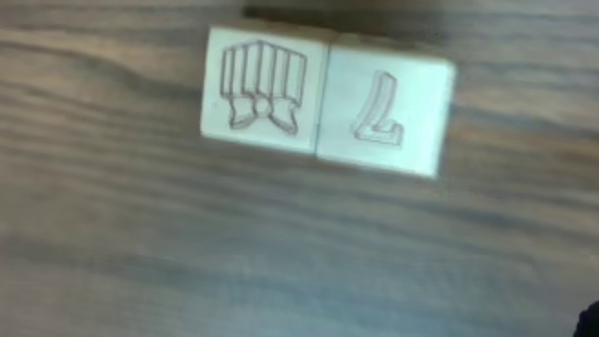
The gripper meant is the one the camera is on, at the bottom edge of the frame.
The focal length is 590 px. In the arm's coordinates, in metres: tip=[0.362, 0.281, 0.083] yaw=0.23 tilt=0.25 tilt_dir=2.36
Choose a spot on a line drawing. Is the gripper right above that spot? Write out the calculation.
Line drawing: at (264, 68)
Where the gripper would land: (334, 167)
Gap right in the image ≈ -0.016 m
Gap up in the image ≈ 0.033 m
Image right, in the arm's axes = (cos(yaw), sin(yaw)) = (cos(0.23), sin(0.23)) = (0.974, 0.228)
Image up, in the arm's axes = (-sin(yaw), cos(yaw)) = (-0.228, 0.974)
Move = gap right * image right + gap up * image up = -0.016 * (0.974, 0.228) + 0.033 * (-0.228, 0.974) = (-0.023, 0.028) m
Target = tip + move = (0.362, 0.281) + (-0.023, 0.028) = (0.339, 0.309) m
Length of the move = sqrt((-0.023)^2 + 0.028^2) = 0.036 m
Lined up (within 0.02 m)? 0.036 >= 0.02, so no
